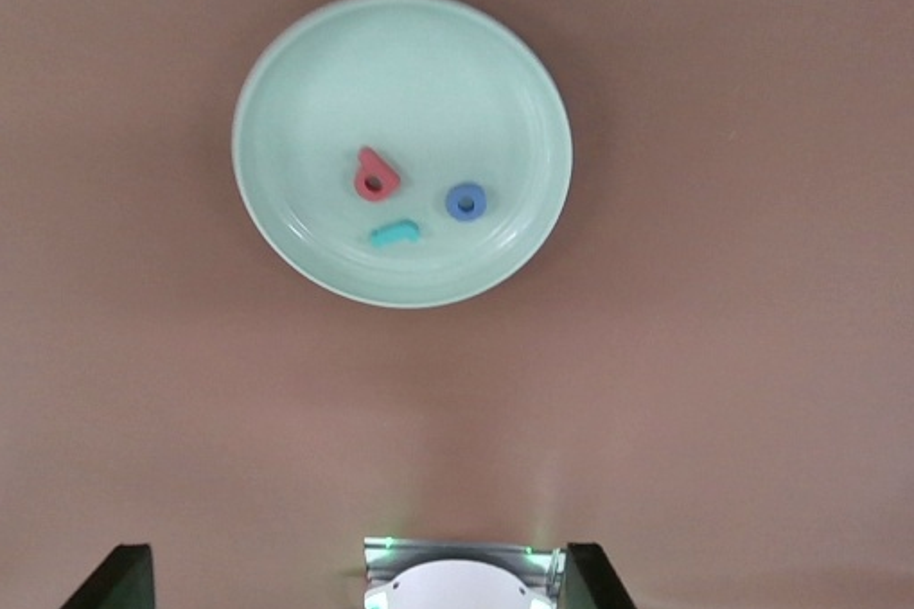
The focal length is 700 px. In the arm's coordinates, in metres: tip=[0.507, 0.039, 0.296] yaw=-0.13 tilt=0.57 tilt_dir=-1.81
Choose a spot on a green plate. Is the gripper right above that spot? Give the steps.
Green plate: pixel (419, 79)
Spot straight below the gripper: (419, 87)
Error right in the image ≈ -0.001 m
Error up in the image ≈ 0.004 m
Image right, in the arm's axes = (cos(yaw), sin(yaw)) = (cos(-0.13), sin(-0.13)) = (0.992, -0.130)
Image up, in the arm's axes = (-sin(yaw), cos(yaw)) = (0.130, 0.992)
Move = error right · image right + error up · image up = -0.001 · (0.992, -0.130) + 0.004 · (0.130, 0.992) = (0.000, 0.004) m
New position = tip + move = (0.507, 0.039) + (0.000, 0.004) = (0.507, 0.043) m
Distance to move = √(0.000² + 0.004²) = 0.004 m
Lined up (within 0.02 m)? 0.004 < 0.02, so yes
